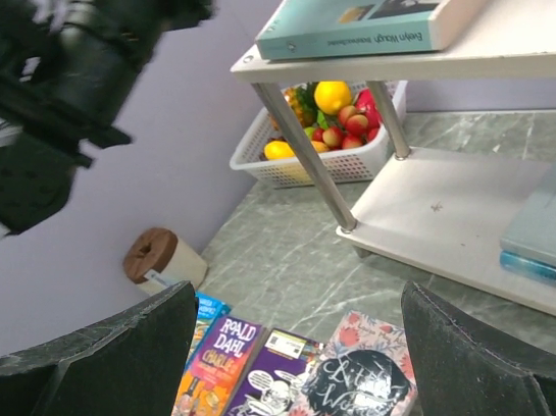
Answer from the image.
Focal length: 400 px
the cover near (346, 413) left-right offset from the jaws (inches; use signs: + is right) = 2
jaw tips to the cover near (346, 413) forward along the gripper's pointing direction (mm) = 65
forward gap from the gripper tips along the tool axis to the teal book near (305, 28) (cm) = 27
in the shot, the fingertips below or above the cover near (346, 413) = above
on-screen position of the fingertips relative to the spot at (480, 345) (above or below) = above
